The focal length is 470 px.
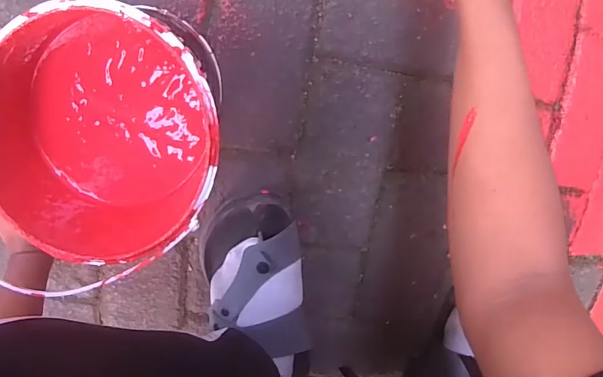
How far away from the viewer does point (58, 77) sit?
0.352m

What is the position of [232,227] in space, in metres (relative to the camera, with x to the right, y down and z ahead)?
(-0.073, 0.041, 0.487)

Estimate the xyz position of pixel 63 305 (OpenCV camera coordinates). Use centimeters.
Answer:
(-30.1, 15.3, 52.3)

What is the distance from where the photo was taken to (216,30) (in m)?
0.434

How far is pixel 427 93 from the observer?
0.484 metres

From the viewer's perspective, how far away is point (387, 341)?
598mm

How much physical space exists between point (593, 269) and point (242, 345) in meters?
0.542

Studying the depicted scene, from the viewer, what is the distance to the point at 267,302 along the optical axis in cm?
49.1

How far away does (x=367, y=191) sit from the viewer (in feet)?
1.695

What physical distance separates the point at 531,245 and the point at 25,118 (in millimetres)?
412

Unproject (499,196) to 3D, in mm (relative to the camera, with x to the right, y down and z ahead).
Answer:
(136, 7, 302)

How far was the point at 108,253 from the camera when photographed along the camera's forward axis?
0.311 m

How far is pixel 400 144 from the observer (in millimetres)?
502

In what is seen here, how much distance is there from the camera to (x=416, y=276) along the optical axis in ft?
1.858
